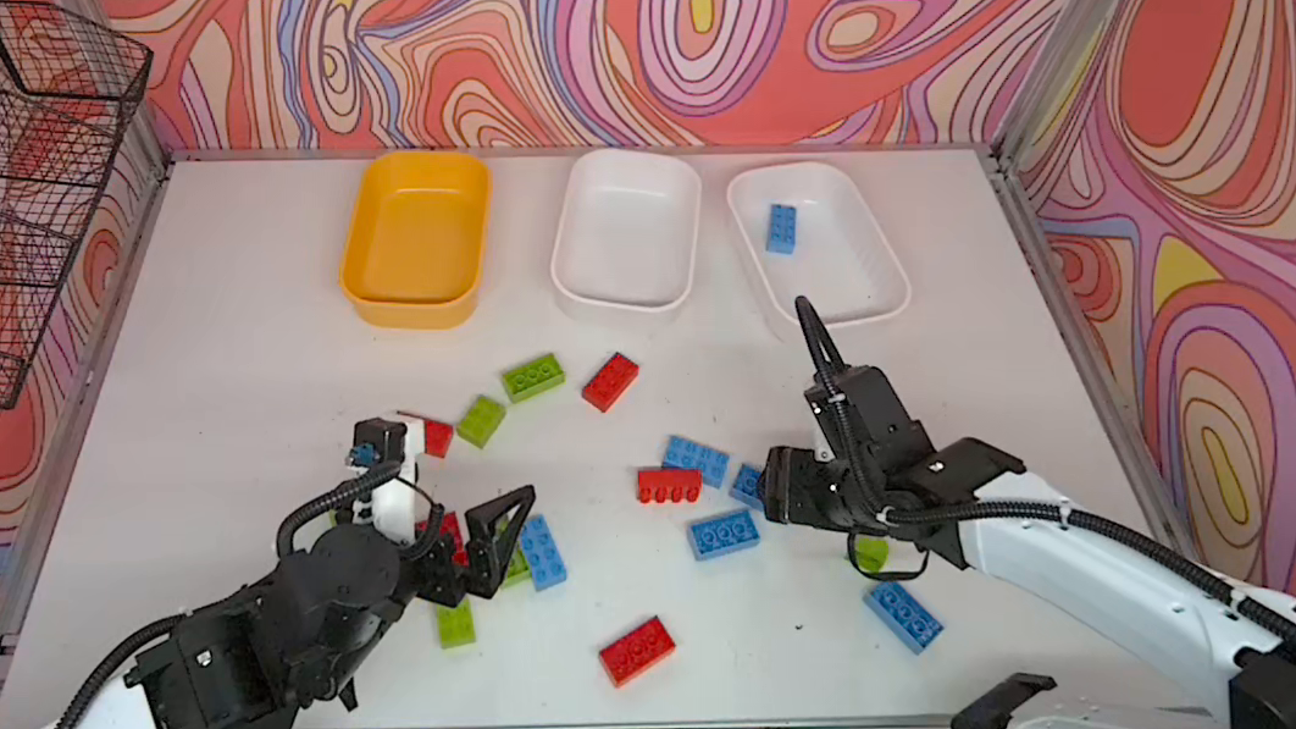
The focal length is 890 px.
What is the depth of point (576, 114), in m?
1.254
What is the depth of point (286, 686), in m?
0.558
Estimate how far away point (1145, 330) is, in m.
1.014
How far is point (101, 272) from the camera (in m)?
1.147
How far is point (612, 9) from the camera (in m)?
1.127
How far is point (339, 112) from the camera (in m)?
1.241
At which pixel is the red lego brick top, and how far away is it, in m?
(604, 390), 0.991 m
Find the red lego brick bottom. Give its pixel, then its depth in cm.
(627, 658), 80.8 cm
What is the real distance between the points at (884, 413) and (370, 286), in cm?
63.1
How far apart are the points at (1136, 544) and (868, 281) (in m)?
0.579
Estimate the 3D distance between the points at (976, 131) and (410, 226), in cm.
82.3
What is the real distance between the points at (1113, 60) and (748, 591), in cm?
76.7
